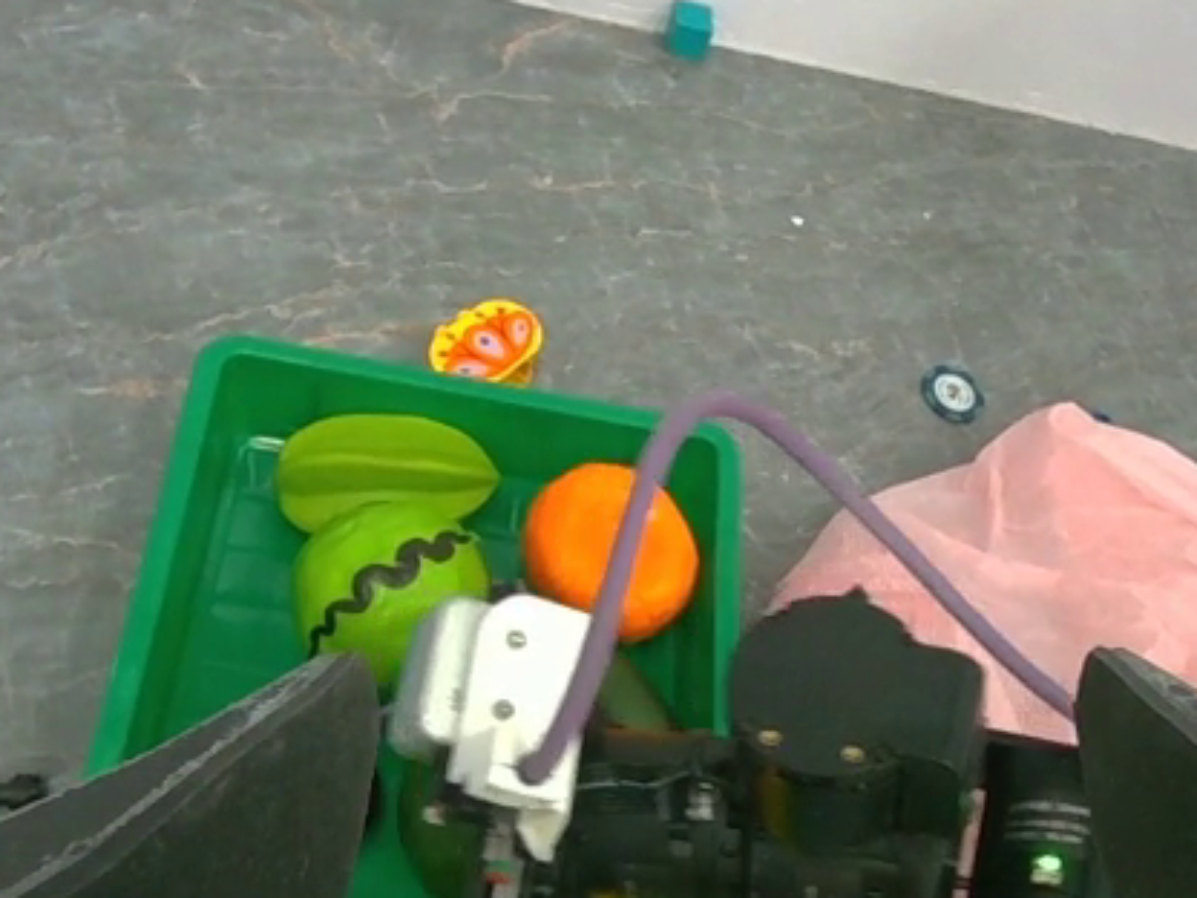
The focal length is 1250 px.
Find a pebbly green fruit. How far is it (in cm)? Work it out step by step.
Pixel: (387, 562)
Edge pixels: (309, 651), (445, 519)
Apparent size = sqrt((445 - 309)^2 + (651 - 519)^2) = 190 px
Physical size: about 7.5 cm
Distance = focal length * physical size / apparent size = 1250 * 7.5 / 190 = 49.3 cm
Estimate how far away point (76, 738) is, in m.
0.50
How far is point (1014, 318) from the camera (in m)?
0.80
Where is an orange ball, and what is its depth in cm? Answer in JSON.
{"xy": [574, 513], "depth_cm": 55.7}
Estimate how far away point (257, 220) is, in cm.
65.2
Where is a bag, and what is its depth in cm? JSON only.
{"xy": [1083, 528], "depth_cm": 60.9}
